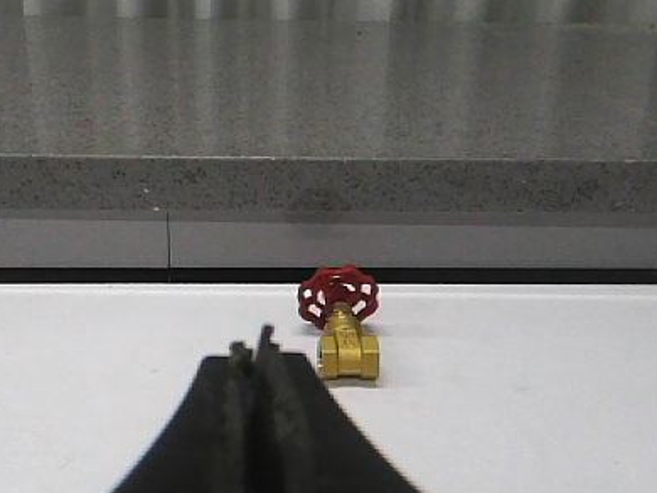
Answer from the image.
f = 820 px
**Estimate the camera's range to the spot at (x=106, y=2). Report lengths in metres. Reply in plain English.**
The spot at (x=106, y=2) lies at roughly 1.082 metres from the camera.

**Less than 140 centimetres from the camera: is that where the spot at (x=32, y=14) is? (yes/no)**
Yes.

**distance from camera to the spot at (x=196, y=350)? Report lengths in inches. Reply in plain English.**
In this image, the depth of the spot at (x=196, y=350) is roughly 20.2 inches.

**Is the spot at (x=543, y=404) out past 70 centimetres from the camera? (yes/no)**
No.

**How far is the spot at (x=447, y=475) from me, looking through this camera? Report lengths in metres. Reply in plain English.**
Relative to the camera, the spot at (x=447, y=475) sits at a depth of 0.421 metres.

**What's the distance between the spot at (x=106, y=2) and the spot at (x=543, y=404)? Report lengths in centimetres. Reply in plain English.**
The distance from the spot at (x=106, y=2) to the spot at (x=543, y=404) is 84.2 centimetres.

